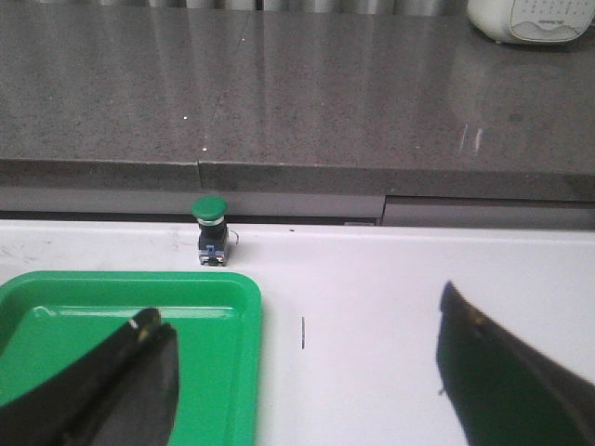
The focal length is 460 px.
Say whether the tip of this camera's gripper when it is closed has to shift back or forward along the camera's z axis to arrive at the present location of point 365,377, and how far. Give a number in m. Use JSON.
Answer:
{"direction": "forward", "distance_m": 0.306}

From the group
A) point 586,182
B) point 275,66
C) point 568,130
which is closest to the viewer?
point 586,182

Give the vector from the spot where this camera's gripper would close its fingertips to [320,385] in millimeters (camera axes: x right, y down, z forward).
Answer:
(20, 124, 299)

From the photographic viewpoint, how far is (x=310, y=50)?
0.837m

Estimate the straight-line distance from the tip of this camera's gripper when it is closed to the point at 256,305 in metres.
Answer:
0.341

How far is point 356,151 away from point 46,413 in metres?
0.511

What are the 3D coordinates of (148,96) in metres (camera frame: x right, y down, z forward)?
(-0.211, -0.168, 0.665)

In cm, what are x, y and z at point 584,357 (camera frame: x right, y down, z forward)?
(28.0, 14.0, 44.7)

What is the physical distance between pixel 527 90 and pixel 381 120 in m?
0.268

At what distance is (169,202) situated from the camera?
575mm

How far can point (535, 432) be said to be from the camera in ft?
0.233

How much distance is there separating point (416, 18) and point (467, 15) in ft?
0.397

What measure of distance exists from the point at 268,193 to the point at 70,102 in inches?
12.48

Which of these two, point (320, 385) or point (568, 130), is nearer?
point (320, 385)

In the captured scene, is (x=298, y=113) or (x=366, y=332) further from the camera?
(x=298, y=113)

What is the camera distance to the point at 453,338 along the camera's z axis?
10.4 cm

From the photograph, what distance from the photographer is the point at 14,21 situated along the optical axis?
3.007ft

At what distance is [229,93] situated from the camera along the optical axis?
0.682 meters

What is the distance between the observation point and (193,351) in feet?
1.438

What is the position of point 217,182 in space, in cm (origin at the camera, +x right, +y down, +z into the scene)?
(-9.3, -3.5, 54.6)

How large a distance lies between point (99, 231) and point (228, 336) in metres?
0.237

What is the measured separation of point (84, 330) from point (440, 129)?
0.484m

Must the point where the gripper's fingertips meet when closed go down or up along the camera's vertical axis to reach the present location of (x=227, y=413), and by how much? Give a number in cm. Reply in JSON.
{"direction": "down", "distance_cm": 13.9}

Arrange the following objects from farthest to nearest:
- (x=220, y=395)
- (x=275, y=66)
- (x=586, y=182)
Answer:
(x=275, y=66) → (x=586, y=182) → (x=220, y=395)

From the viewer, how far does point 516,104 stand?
0.677m

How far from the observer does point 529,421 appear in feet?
0.240

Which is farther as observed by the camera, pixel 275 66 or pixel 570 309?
pixel 275 66
